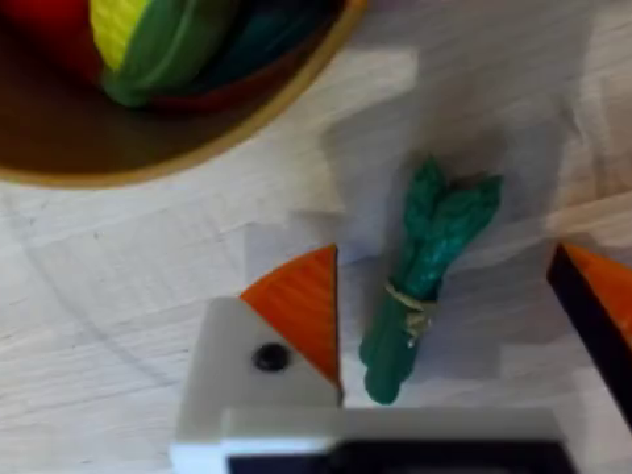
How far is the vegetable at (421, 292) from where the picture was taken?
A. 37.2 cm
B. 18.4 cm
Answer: B.
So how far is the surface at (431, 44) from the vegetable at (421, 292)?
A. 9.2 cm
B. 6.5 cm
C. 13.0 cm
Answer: A.
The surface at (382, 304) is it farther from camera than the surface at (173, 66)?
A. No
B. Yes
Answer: B.
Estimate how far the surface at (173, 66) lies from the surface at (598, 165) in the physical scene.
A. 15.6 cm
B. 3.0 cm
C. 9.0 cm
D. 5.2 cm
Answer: A.
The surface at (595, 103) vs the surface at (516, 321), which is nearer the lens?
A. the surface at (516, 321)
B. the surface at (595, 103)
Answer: B.
